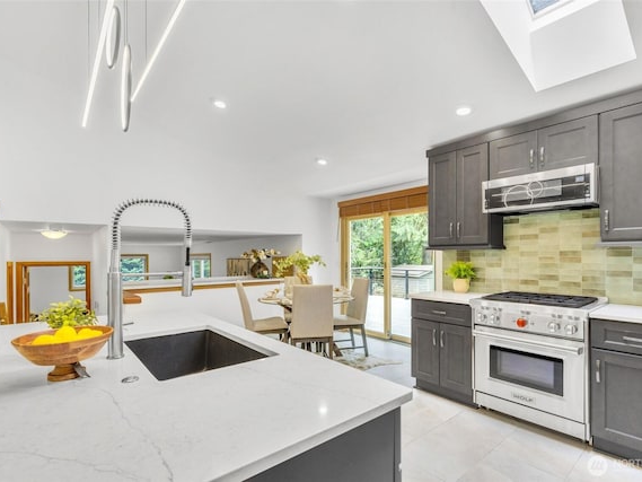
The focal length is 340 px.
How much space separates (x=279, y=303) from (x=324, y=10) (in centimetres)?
266

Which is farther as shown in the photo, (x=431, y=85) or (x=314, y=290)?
(x=314, y=290)

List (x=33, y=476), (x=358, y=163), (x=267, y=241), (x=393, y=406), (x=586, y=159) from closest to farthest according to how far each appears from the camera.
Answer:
1. (x=33, y=476)
2. (x=393, y=406)
3. (x=586, y=159)
4. (x=358, y=163)
5. (x=267, y=241)

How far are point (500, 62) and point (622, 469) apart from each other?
257cm

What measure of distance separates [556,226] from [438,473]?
2135 mm

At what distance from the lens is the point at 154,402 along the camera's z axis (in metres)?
0.95

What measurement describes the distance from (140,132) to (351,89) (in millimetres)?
2565

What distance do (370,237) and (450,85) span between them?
121 inches

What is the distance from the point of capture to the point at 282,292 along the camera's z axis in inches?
180

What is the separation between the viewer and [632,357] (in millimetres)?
1993

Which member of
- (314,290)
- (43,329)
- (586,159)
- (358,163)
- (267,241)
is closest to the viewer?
(43,329)

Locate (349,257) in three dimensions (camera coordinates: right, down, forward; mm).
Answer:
(475, 282, 5728)

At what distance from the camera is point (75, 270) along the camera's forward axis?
5.55 m

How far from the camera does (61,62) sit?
3198 millimetres

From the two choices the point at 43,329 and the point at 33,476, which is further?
the point at 43,329

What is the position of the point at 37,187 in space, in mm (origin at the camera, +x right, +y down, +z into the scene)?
(-2741, -514, 3401)

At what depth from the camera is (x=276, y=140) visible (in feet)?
13.2

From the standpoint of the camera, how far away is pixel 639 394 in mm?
1975

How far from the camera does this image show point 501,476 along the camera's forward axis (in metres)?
1.92

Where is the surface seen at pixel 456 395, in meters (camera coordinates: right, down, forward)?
(1.14, 1.30, 2.86)

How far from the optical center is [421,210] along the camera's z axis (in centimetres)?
461

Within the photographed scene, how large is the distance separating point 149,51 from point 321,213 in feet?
11.2

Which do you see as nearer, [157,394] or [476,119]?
[157,394]
